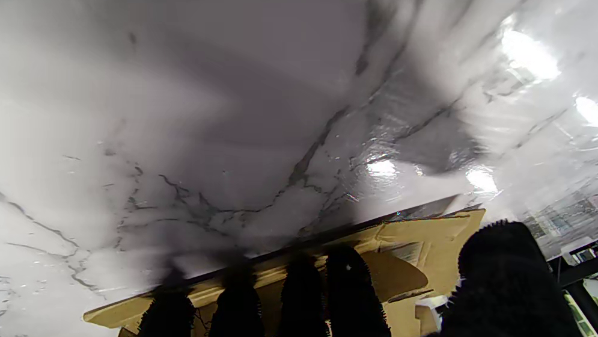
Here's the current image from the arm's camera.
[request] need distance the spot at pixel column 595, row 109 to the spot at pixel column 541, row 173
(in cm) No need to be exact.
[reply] Estimated: 5 cm.
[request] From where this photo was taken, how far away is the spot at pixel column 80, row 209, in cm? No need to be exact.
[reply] Roughly 8 cm from the viewpoint.
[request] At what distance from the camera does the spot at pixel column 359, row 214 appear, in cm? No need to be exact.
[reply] Estimated at 14 cm.
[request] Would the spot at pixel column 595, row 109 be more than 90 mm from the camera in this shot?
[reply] yes
